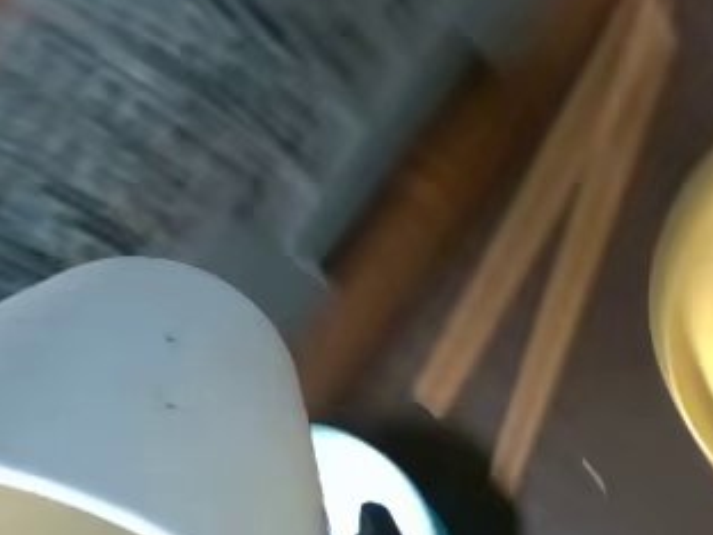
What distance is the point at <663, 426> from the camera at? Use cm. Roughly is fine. 30cm
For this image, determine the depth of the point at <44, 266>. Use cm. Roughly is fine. 52cm
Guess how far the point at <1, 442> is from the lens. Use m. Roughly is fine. 0.06m
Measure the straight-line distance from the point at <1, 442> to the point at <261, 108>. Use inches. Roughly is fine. 17in
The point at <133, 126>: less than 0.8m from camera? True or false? true
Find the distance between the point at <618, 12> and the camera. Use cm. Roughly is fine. 38cm
